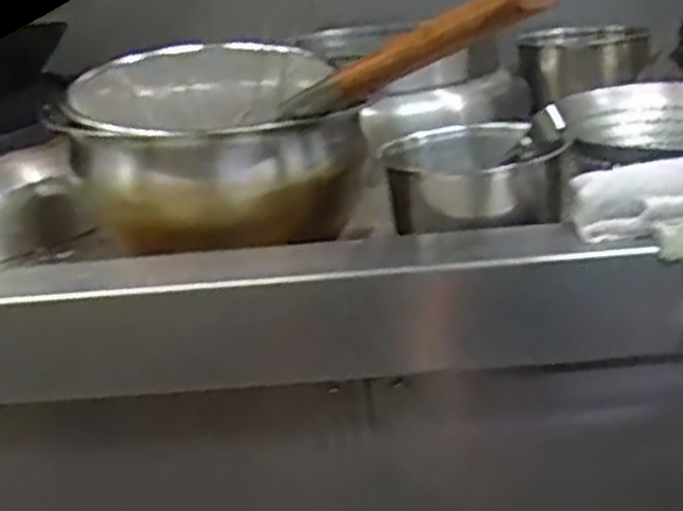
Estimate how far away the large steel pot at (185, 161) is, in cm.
79.2
